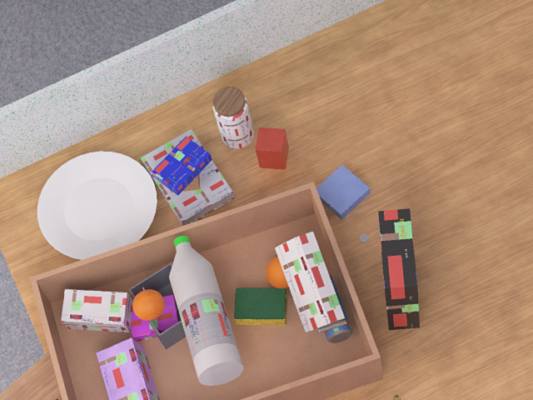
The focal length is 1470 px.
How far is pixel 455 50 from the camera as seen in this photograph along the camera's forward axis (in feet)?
10.525

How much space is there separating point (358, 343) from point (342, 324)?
0.065 m

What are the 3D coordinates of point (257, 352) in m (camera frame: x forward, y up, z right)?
(2.942, -0.304, -0.017)

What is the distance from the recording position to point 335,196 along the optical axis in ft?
10.014

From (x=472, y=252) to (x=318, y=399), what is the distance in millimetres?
441

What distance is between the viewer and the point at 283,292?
2.952 m

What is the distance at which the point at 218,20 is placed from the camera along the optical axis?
3.068 meters

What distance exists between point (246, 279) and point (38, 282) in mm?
422

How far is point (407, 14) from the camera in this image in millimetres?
3263

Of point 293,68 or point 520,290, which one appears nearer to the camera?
point 520,290

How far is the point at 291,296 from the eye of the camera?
9.802 ft

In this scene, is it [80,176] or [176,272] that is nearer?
[176,272]

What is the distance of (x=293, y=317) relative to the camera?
296.6 centimetres

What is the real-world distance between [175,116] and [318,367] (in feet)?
2.187

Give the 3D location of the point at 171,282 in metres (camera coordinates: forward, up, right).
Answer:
(2.891, -0.161, -0.187)

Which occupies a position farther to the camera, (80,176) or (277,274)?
(80,176)

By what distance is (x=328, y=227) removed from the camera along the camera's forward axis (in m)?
2.918

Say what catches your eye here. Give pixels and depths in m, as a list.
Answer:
- box (181, 165): 3.060 m
- block (271, 148): 3.056 m
